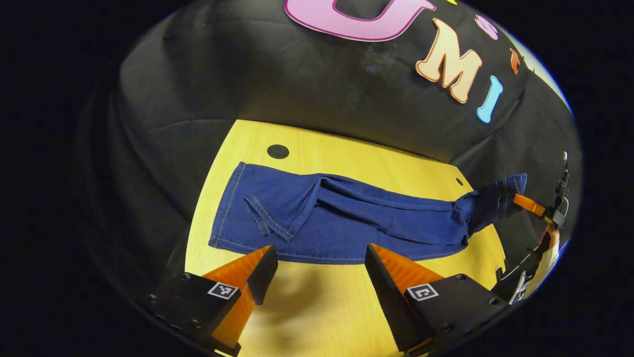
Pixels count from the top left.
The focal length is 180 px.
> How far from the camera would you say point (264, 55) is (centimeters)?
approx. 29.1 cm
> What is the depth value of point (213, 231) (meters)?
approx. 0.236 m
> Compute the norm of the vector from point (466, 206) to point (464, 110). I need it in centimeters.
approx. 37.2 cm
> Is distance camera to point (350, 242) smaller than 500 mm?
yes
